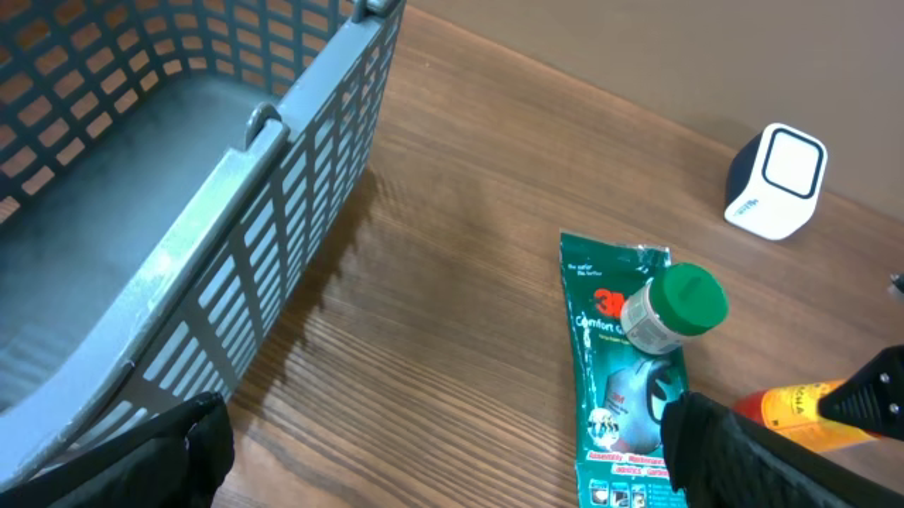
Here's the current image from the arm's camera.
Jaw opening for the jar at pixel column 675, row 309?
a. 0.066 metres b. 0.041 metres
a

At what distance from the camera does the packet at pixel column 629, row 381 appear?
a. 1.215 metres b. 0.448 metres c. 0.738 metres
b

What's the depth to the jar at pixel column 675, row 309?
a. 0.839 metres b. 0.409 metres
b

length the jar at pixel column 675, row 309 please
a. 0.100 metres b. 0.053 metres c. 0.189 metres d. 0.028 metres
a

